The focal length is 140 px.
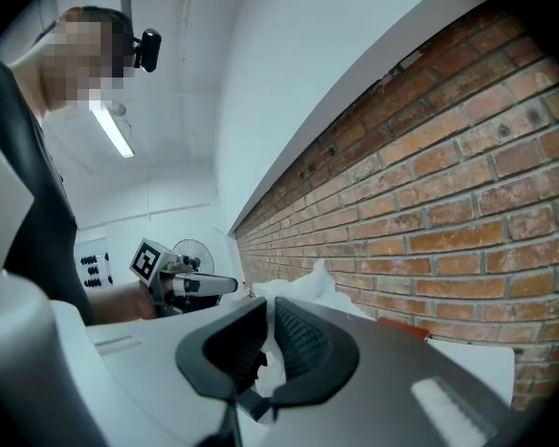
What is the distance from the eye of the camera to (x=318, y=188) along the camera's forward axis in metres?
0.57

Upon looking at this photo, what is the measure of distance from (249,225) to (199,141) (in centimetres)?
199.8

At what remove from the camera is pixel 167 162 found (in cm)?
244.3

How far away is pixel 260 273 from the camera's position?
5.034 feet

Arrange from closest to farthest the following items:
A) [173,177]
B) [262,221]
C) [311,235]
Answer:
1. [311,235]
2. [262,221]
3. [173,177]

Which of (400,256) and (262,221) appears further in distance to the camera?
(262,221)

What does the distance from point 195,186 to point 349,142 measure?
3.03 meters

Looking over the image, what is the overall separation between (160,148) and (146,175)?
71.0cm

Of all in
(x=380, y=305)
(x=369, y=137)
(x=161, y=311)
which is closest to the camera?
(x=161, y=311)

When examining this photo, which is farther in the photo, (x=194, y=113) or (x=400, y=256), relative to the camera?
(x=194, y=113)

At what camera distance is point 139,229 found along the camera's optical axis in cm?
206.7

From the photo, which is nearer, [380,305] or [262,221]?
[380,305]

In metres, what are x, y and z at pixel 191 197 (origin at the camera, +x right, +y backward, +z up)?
(-1.755, -2.598, 0.531)

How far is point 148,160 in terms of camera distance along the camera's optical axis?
2.15 metres

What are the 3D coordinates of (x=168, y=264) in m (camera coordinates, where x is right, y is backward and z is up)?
(-0.196, -0.211, -0.073)

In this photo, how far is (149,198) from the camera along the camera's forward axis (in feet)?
7.33

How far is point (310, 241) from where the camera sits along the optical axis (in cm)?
67.1

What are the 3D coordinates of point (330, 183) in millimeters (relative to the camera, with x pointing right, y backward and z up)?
(189, -510, 148)

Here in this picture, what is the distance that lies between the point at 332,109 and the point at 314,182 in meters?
0.29

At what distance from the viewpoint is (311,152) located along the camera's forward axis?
0.56 m

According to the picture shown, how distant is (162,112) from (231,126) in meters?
1.47

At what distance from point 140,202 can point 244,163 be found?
2.80 m

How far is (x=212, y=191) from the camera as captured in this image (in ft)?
9.16
